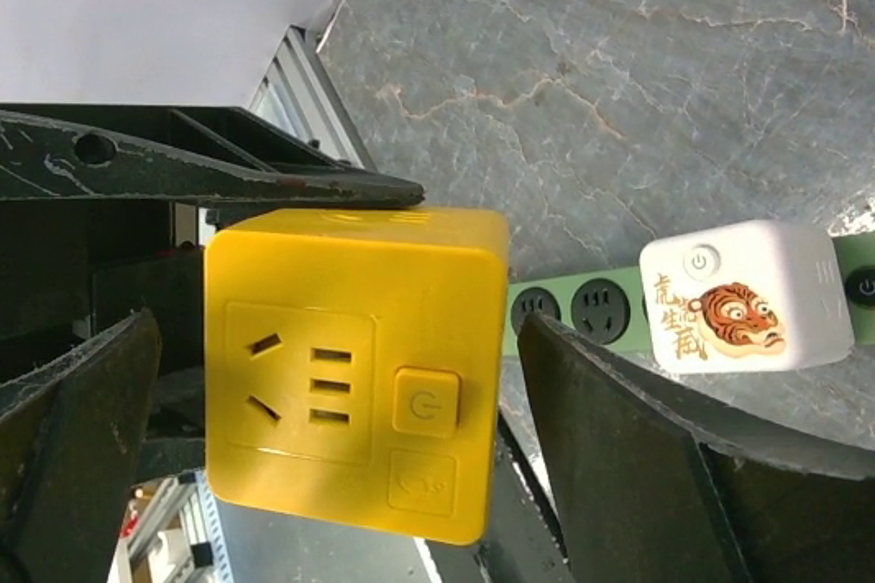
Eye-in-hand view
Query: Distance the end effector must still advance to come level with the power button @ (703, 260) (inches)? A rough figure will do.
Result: Approximately 3 inches.
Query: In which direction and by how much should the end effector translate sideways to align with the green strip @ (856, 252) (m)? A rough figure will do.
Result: 0.21 meters right, roughly.
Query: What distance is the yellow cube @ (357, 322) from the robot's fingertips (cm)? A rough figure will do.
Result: About 3 centimeters straight-line.
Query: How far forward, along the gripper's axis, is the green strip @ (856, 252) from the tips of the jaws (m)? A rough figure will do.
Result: The green strip @ (856, 252) is 0.08 meters ahead.
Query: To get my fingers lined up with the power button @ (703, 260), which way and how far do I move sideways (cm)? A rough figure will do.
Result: Something like 14 centimeters right.
